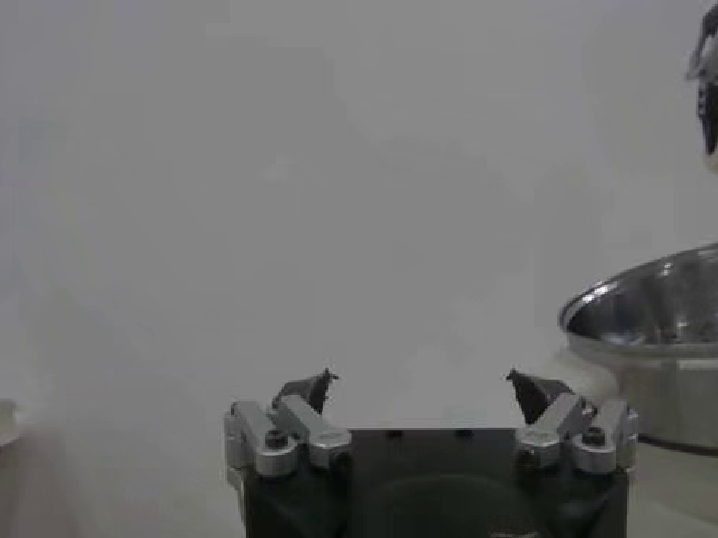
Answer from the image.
The range offset of the spot at (x=261, y=165) beyond the spot at (x=709, y=296) is 0.180 meters.
The spot at (x=183, y=462) appears at a camera distance of 0.655 meters.
Relative to the camera, the spot at (x=477, y=250) sits at a depth of 0.644 meters.
Of the spot at (x=625, y=354) and the spot at (x=5, y=252), the lower depth value goes to the spot at (x=625, y=354).
The spot at (x=98, y=173) lies at roughly 0.616 meters from the camera.
A straight line from the spot at (x=98, y=173) to the spot at (x=477, y=250) would be 0.491 meters long.
